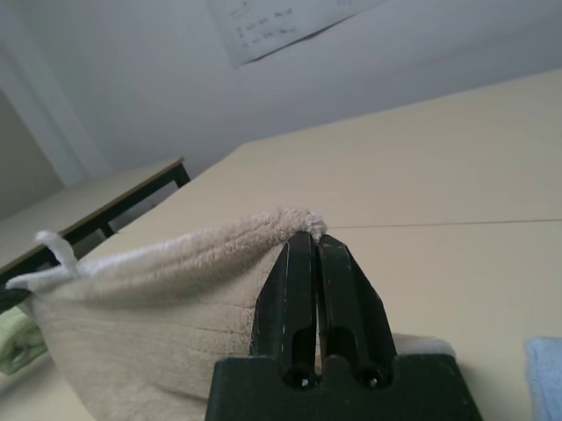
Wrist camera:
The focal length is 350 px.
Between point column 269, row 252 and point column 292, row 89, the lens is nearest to point column 269, row 252.
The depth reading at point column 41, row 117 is two thousand three hundred seventy-two millimetres.
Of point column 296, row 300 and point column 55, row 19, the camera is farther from point column 55, row 19.
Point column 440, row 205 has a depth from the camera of four hundred thirty-one millimetres.
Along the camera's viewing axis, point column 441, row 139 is six hundred fourteen millimetres out.
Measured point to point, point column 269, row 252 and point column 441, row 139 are five hundred sixty-four millimetres apart.
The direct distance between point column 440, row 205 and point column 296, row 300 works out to three hundred ninety-seven millimetres.
